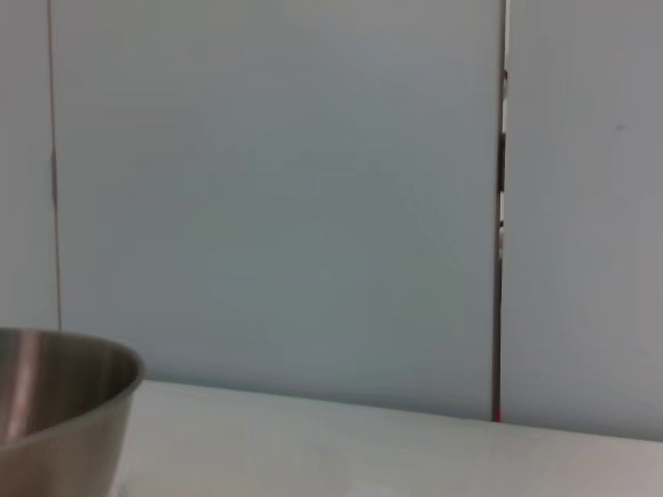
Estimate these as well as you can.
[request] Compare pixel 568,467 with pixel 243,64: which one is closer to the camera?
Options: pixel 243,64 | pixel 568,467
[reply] pixel 568,467
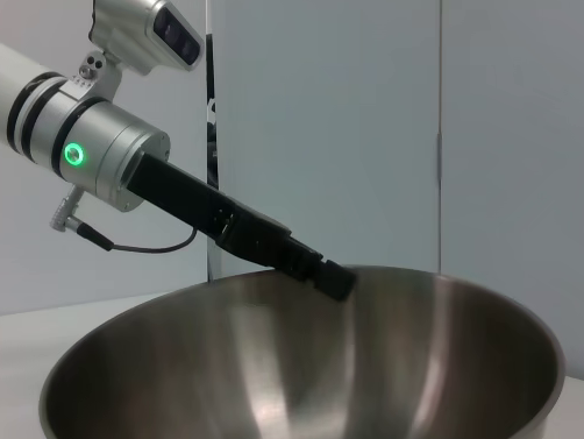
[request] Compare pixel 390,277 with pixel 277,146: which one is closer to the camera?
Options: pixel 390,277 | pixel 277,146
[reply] pixel 390,277
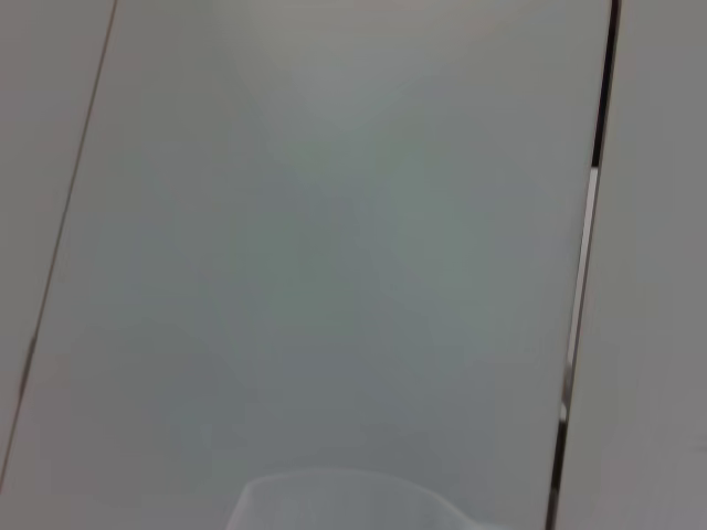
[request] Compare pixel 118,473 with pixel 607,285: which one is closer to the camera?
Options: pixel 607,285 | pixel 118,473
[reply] pixel 607,285
